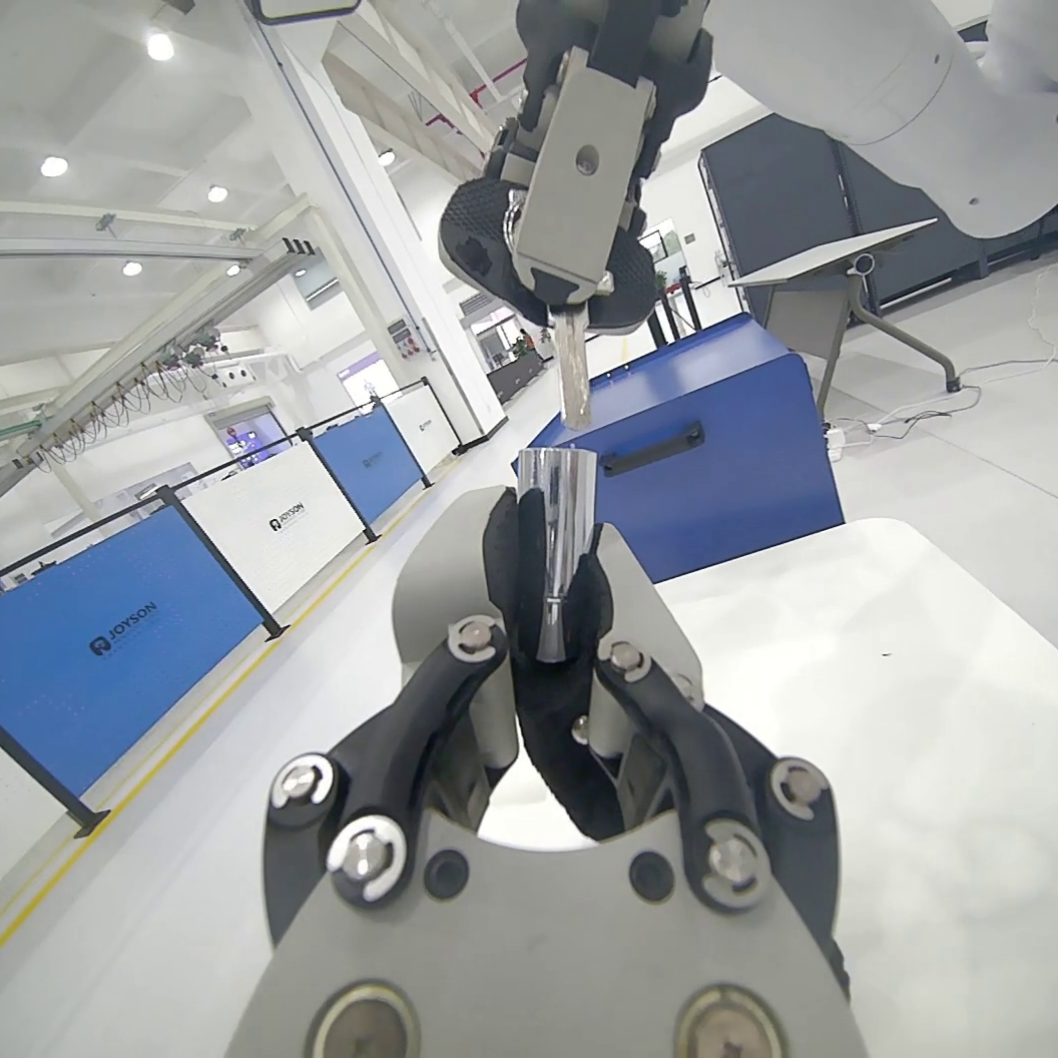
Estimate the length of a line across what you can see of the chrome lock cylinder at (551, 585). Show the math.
True span: about 5.3 cm
Opposite edges: (549, 662), (557, 447)
Span in pixels = sqrt((557 - 549)^2 + (662 - 447)^2) = 215 px
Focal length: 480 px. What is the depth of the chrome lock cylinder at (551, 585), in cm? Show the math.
Depth = focal length * true span / span in pixels = 480 * 5.3 / 215 = 11.8 cm
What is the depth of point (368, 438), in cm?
488.8
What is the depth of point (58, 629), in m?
2.259
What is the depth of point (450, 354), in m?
5.973
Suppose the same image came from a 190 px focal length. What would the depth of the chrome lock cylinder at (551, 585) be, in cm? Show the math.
Depth = focal length * true span / span in pixels = 190 * 5.3 / 215 = 4.7 cm
